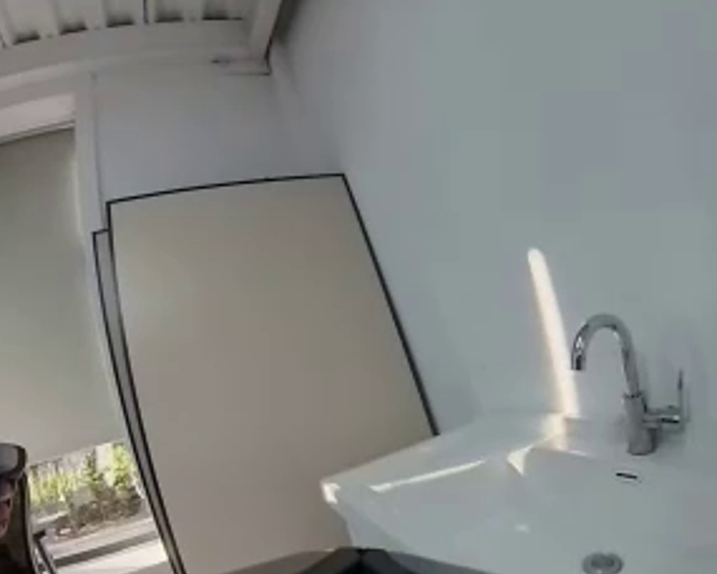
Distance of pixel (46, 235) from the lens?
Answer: 165.3 centimeters.
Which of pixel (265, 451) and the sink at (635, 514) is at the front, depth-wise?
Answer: The sink at (635, 514).
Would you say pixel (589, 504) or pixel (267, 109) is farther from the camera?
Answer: Pixel (267, 109).
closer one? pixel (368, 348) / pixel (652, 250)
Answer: Pixel (652, 250).
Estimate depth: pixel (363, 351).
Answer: 130.8 centimeters.
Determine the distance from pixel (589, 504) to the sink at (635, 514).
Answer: 9.9 centimeters.
